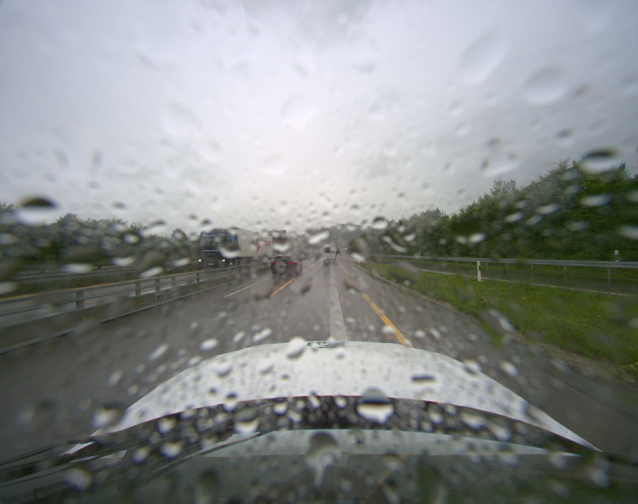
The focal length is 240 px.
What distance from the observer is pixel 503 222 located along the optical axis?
889 inches

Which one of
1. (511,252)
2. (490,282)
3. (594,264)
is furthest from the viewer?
(511,252)

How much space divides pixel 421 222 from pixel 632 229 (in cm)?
2933

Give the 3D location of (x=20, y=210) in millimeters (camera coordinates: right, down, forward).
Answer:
(-39613, -5165, 31245)

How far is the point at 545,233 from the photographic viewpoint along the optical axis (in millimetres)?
20109

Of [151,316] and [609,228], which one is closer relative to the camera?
[151,316]

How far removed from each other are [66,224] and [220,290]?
4189 centimetres

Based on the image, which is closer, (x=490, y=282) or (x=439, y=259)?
(x=490, y=282)

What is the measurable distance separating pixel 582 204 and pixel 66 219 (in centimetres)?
6133

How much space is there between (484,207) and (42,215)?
54899 millimetres

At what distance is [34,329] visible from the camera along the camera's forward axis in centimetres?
426

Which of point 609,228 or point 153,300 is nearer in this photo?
point 153,300

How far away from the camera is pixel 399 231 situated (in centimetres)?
4827

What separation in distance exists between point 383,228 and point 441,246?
28.0 metres

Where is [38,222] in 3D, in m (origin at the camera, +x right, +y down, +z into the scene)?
(-37.59, -3.66, 31.44)

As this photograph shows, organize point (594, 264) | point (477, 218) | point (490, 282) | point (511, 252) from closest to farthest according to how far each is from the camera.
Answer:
point (490, 282), point (594, 264), point (511, 252), point (477, 218)

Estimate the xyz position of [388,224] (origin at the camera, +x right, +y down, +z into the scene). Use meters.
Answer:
(14.99, -5.87, 55.00)

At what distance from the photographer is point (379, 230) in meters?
63.4

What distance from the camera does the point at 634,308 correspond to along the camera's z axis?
5660 mm

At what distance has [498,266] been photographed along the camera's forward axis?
1936 centimetres

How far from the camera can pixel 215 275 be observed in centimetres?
1109

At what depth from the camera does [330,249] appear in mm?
33476

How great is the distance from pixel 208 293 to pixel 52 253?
128ft
